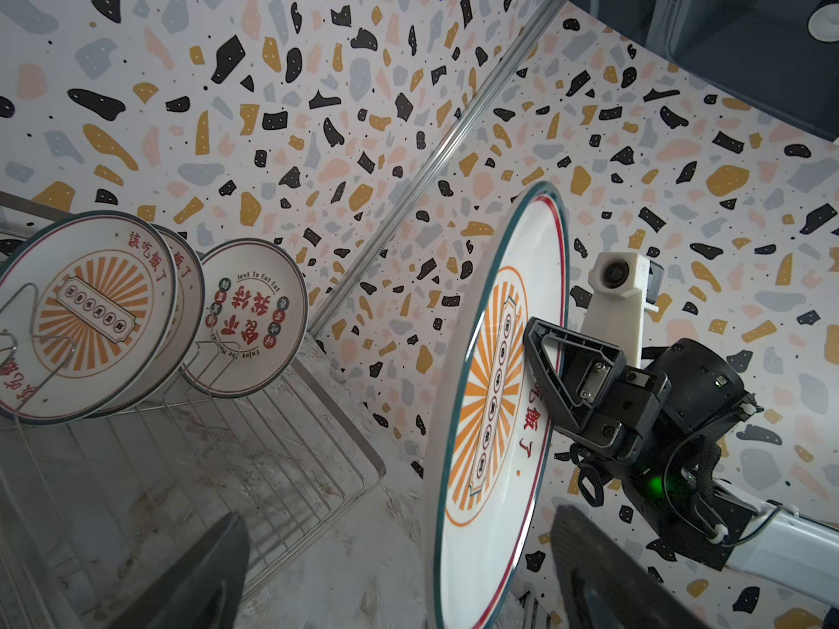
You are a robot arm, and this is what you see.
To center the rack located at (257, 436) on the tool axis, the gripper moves 190 millimeters to the left and 246 millimeters down.
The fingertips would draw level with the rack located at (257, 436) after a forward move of 296 millimeters.
